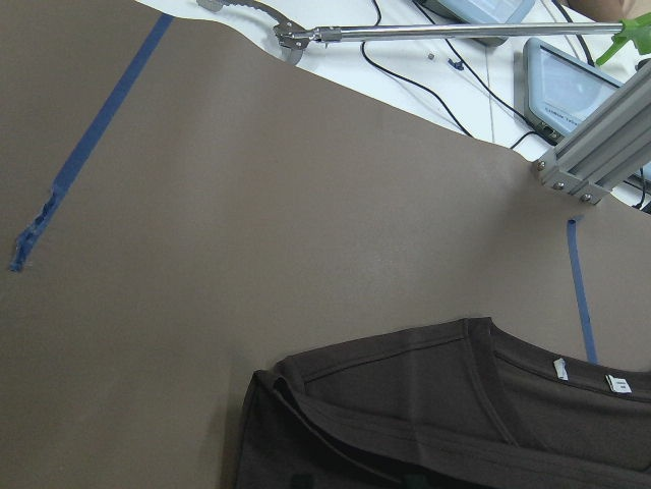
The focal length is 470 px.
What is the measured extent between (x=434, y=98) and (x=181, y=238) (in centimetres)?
47.9

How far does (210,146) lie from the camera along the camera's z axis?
34.6 centimetres

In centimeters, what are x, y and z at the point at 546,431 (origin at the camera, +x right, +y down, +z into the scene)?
(14.9, 12.5, 32.0)

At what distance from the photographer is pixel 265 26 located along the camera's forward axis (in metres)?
0.60

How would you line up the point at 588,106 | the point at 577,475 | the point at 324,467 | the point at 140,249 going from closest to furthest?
the point at 324,467
the point at 140,249
the point at 577,475
the point at 588,106

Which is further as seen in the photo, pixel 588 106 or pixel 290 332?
pixel 588 106

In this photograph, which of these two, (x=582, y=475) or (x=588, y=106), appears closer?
(x=582, y=475)

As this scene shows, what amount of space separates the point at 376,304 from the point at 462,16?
612mm

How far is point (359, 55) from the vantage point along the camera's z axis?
2.133ft

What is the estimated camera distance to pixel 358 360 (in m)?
0.30

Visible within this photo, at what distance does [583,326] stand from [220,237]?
0.976 ft

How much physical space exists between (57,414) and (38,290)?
2.67 inches

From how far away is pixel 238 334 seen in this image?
282mm

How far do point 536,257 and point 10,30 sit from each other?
445mm

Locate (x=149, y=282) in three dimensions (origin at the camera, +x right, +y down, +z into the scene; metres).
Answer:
(-0.104, 0.021, 0.279)

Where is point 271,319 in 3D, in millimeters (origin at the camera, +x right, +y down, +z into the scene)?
(-34, 45, 294)

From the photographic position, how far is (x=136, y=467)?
230 millimetres

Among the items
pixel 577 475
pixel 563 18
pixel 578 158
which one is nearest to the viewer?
pixel 577 475

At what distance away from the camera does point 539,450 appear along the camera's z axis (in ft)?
1.02

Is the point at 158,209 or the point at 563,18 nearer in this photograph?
the point at 158,209

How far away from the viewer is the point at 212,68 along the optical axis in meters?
0.39

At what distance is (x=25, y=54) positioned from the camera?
0.33 metres
